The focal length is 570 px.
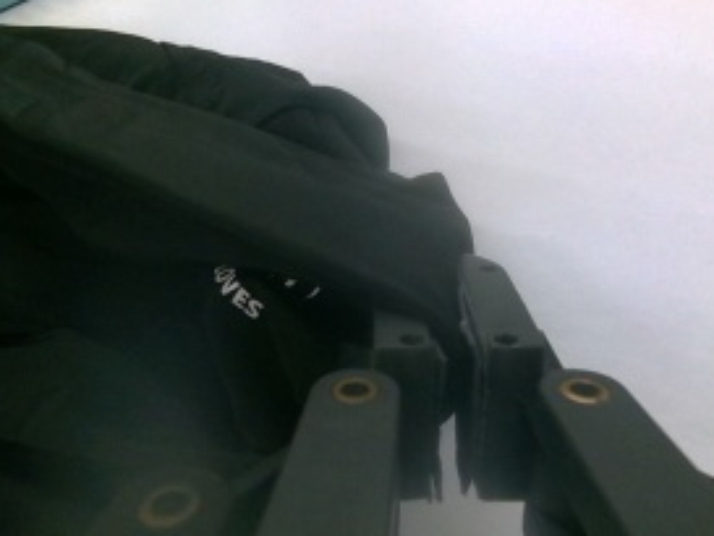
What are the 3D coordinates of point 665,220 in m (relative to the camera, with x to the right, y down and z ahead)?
(0.102, -0.016, 0.182)

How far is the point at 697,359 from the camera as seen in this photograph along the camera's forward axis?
0.481ft

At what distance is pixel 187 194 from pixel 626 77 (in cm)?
21.1

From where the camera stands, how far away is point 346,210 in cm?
11.7

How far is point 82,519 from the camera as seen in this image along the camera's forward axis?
114 mm

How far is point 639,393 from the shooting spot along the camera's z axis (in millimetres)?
143

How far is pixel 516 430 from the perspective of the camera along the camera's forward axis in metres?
0.077

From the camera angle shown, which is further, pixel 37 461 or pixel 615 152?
pixel 615 152

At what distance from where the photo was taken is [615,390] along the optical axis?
0.068 m

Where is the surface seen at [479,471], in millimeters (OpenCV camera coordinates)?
(18, 29, 81)

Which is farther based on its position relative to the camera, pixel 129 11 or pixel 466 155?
pixel 129 11

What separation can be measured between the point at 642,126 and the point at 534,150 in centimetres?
4.4

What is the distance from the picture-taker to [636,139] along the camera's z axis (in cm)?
21.3

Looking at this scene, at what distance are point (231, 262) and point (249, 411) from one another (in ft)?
0.109

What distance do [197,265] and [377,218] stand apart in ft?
0.184

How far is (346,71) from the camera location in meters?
0.282

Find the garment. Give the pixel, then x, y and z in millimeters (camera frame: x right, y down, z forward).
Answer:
[92,213], at (-69, -14, 152)

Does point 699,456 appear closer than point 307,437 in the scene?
No
